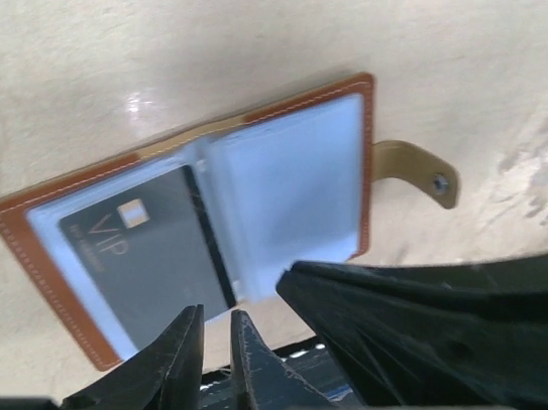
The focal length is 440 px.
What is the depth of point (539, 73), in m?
0.23
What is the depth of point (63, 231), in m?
0.16
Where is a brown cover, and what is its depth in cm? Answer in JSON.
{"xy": [8, 207], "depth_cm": 15.4}
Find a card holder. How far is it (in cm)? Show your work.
Position in the image: (172, 227)
Edges: (39, 290), (371, 142)
Apparent size = sqrt((371 - 39)^2 + (290 - 142)^2) = 363 px
True size ≈ 15.6 cm
Depth = focal length * true size / apparent size = 440 * 15.6 / 363 = 18.9 cm
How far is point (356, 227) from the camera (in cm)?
21.9
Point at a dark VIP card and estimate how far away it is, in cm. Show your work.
Position in the image: (139, 236)
Edges: (97, 285), (213, 234)
Apparent size = sqrt((213 - 97)^2 + (285 - 234)^2) = 127 px
True size ≈ 5.3 cm
Depth = focal length * true size / apparent size = 440 * 5.3 / 127 = 18.4 cm
